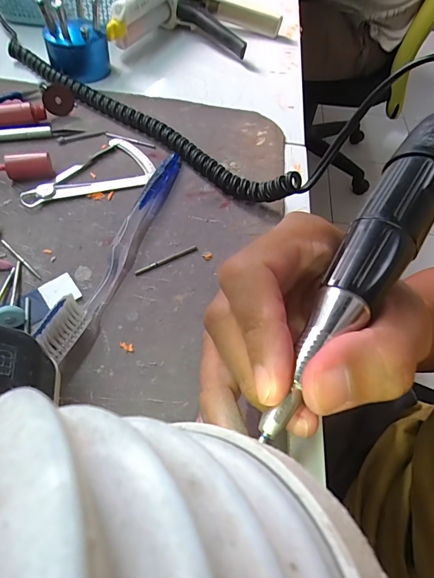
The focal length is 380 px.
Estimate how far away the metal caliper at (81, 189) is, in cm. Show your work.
Opposite edges: (20, 195), (155, 168)
Physical span parallel to the image plane ≈ 10.5 cm
Span in the image = √((155 - 20)² + (195 - 168)²) = 138 px
Distance = focal length × physical span / span in the image = 380 × 10.5 / 138 = 28.9 cm
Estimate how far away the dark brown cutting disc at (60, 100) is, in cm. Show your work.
Opposite edges: (41, 99), (74, 99)
Physical span parallel to the image plane ≈ 2.8 cm
Span in the image = 74 - 41 = 33 px
Distance = focal length × physical span / span in the image = 380 × 2.8 / 33 = 32.2 cm
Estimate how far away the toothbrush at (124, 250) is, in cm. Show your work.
Opposite edges: (181, 163), (42, 347)
Physical span parallel to the image plane ≈ 14.6 cm
Span in the image = √((181 - 42)² + (347 - 163)²) = 231 px
Distance = focal length × physical span / span in the image = 380 × 14.6 / 231 = 24.0 cm
